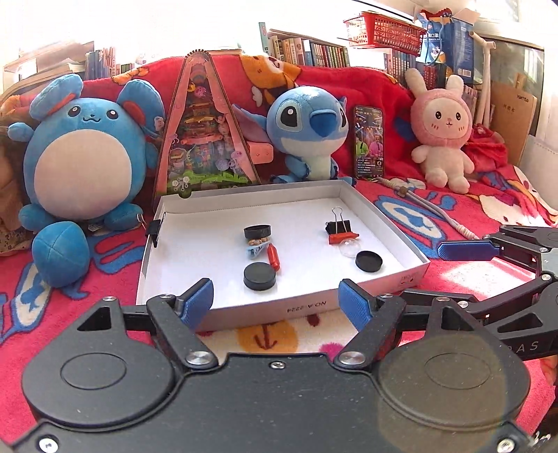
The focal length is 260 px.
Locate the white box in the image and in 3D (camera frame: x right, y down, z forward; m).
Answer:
(383,223), at (0.146, 0.005, 0.339)

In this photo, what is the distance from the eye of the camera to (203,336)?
0.21 meters

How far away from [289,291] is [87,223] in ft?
1.02

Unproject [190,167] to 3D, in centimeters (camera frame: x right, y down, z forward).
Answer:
(-13.3, -8.0, 38.0)

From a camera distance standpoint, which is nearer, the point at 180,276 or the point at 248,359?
the point at 248,359

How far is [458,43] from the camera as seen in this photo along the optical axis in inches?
19.43

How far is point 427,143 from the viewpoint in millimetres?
537

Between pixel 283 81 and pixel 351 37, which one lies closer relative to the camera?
pixel 283 81

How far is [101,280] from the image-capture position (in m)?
0.25

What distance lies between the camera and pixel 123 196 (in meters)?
0.32

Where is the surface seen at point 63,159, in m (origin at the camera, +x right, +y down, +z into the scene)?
(-0.269, -0.076, 0.238)

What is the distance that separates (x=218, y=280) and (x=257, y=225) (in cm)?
9.5

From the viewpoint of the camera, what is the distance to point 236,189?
0.39m

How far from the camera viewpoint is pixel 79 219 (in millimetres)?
290

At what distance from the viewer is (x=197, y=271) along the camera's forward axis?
27.7cm

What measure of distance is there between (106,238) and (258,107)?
34.8 centimetres

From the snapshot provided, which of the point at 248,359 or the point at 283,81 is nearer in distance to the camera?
the point at 248,359

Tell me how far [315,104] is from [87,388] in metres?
0.41
